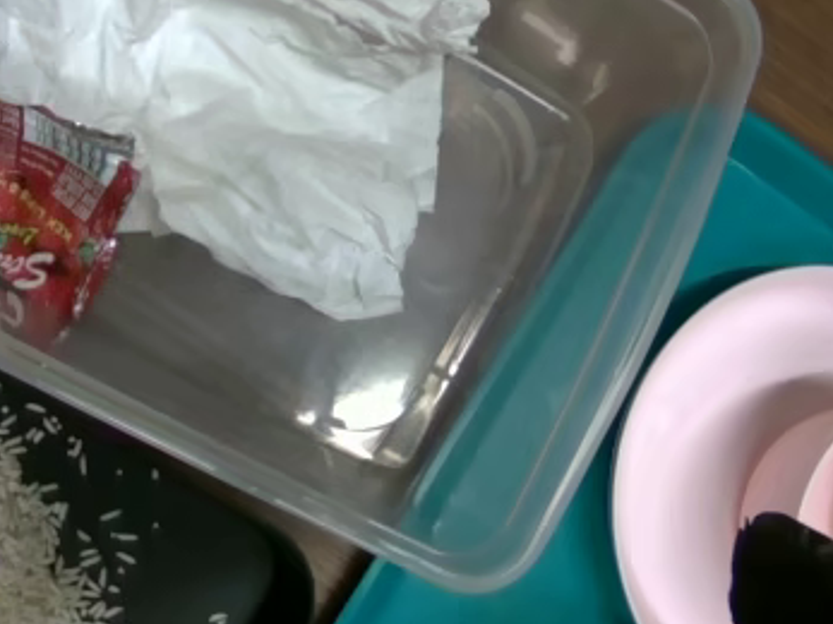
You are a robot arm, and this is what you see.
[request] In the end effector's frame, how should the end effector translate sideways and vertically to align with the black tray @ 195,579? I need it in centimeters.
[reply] 6.0 centimeters to the left / 14.9 centimeters down
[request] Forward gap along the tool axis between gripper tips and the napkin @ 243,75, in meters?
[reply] Roughly 0.204 meters
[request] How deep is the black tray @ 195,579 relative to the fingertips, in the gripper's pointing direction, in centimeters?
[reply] Roughly 13.0 centimeters
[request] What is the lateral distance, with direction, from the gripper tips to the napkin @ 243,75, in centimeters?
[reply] 4.2 centimeters to the left
